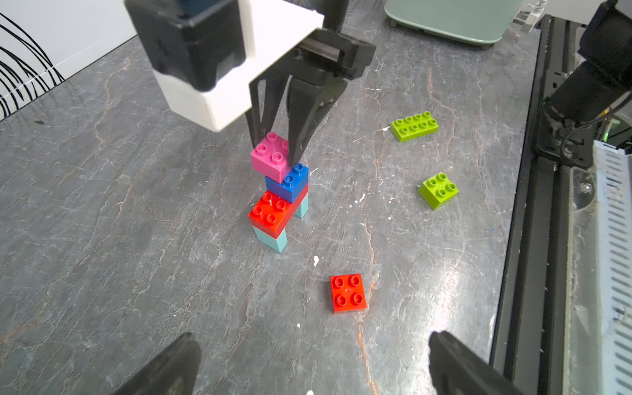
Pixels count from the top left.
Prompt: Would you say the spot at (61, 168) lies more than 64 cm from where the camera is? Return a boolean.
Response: false

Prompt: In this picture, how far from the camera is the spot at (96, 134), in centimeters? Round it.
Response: 36 cm

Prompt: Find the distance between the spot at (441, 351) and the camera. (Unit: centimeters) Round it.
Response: 9 cm

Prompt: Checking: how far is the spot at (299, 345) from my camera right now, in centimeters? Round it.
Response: 24 cm

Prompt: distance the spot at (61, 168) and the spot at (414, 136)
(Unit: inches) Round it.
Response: 19 in

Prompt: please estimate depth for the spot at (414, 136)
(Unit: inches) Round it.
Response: 14 in

